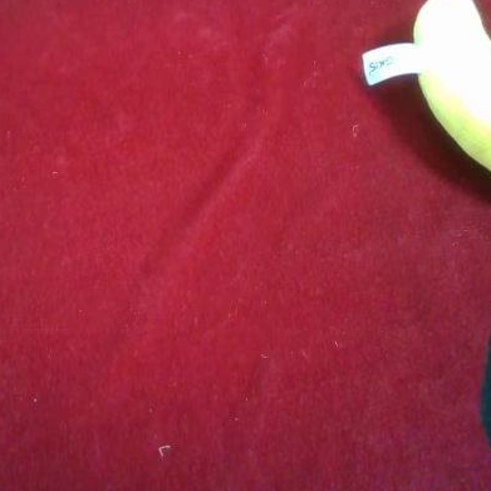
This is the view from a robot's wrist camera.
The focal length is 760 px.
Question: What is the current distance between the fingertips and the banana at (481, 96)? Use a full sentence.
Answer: The distance from the fingertips to the banana at (481, 96) is 36.5 cm.

